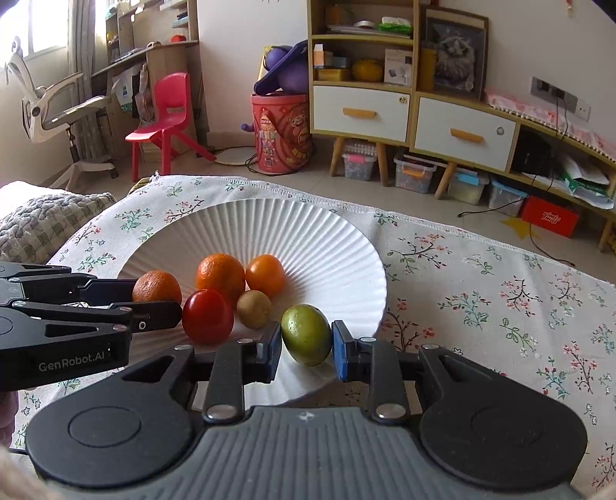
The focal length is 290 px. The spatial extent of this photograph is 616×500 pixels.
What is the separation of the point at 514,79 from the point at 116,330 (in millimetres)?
1368

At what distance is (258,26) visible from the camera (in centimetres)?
101.4

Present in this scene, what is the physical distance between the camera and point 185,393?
0.233 ft

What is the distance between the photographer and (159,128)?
107.0 cm

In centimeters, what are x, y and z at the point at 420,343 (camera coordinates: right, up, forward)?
(8.7, -6.2, 19.8)

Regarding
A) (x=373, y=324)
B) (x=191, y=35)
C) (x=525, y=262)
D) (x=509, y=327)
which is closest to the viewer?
(x=373, y=324)

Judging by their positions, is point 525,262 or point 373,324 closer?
point 373,324

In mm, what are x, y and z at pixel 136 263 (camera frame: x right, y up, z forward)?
(-143, -1, 212)

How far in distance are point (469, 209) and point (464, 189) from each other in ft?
0.254

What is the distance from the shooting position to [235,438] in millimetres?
47

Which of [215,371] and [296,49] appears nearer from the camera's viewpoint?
[215,371]

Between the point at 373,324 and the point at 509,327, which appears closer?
the point at 373,324

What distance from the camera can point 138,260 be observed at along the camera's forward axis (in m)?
0.214

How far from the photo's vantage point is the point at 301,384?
0.138m

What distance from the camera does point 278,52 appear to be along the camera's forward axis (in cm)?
91.8

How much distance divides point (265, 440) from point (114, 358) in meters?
0.089

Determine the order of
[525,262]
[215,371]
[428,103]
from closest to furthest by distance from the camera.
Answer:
[215,371] < [525,262] < [428,103]

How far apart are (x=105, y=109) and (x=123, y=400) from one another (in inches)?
83.12

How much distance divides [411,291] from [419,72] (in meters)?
0.952

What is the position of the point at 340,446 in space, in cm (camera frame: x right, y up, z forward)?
(0.6, -3.4, 4.5)

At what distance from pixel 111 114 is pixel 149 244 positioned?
6.166 ft

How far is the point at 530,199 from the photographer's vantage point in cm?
84.1

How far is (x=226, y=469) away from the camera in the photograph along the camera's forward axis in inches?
1.53
